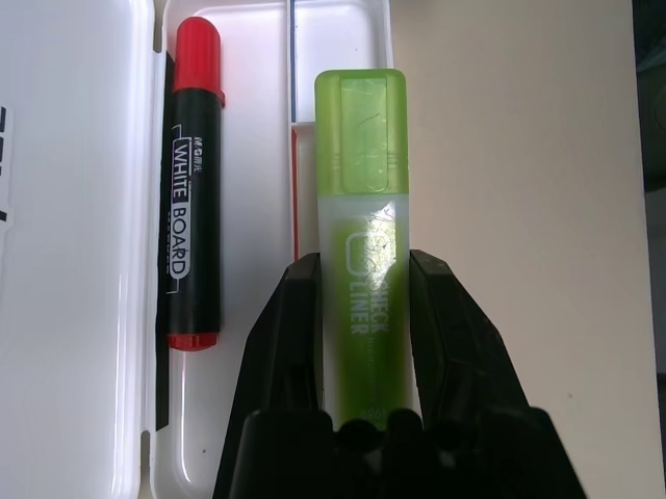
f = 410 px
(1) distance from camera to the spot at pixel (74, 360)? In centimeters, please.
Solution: Looks like 11.9 centimeters.
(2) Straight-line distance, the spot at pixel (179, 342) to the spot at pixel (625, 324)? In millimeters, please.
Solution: Straight line: 159 millimeters.
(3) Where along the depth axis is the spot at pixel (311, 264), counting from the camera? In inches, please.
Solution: Roughly 4.2 inches.
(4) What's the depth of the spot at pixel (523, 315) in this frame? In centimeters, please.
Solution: I'd say 15.1 centimeters.
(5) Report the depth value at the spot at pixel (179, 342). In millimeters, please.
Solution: 134 millimeters.
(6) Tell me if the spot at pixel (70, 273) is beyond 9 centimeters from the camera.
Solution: yes
